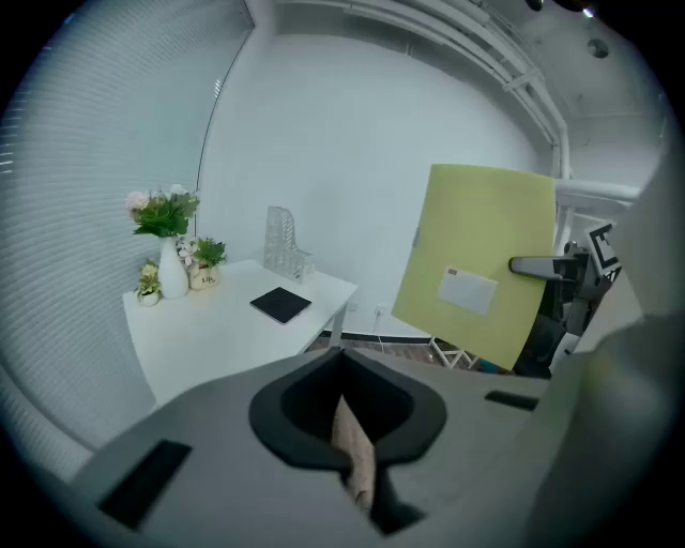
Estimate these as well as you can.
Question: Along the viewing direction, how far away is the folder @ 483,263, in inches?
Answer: about 8.1 in

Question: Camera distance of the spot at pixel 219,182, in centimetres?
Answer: about 88.2 cm

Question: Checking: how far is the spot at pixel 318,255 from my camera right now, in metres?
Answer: about 1.176 m

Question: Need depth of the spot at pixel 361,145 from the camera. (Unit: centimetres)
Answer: about 95.6 cm

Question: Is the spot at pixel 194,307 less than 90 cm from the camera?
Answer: yes

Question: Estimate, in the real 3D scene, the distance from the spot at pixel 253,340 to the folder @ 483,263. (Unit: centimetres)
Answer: about 50.2 cm

